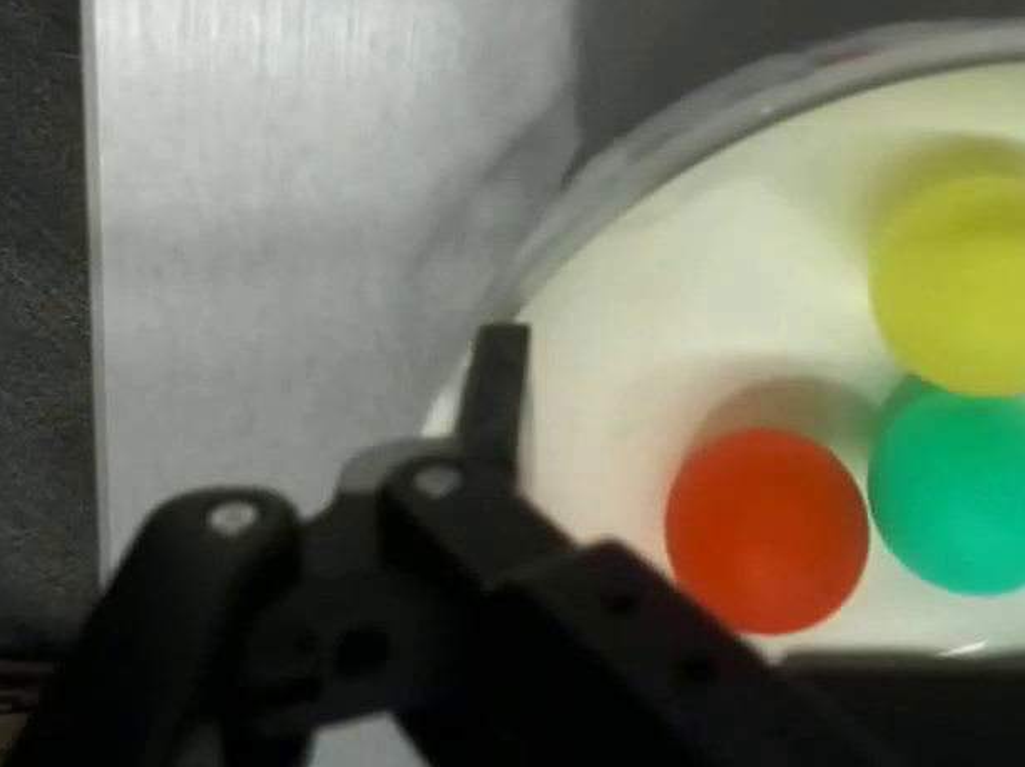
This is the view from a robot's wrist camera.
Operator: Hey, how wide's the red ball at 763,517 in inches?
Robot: 1.4
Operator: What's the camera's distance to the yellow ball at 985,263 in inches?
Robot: 8.1
